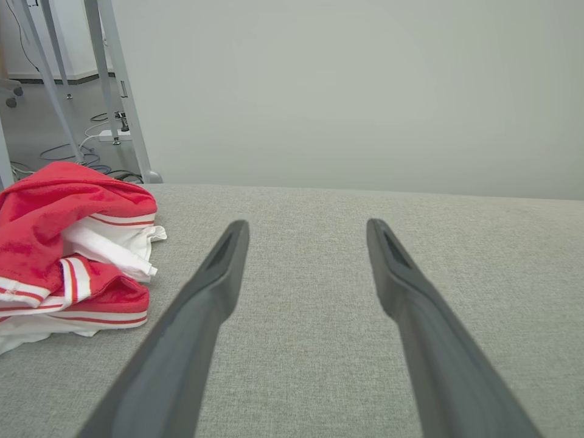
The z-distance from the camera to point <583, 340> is 24.4 centimetres.
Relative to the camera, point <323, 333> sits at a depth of 24.7 centimetres.
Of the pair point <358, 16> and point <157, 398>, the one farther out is point <358, 16>.
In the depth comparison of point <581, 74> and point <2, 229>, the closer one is point <2, 229>.
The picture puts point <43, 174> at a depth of 29.5 centimetres.
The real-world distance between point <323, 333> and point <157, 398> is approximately 20.7 centimetres.
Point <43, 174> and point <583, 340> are 52.8 centimetres apart.
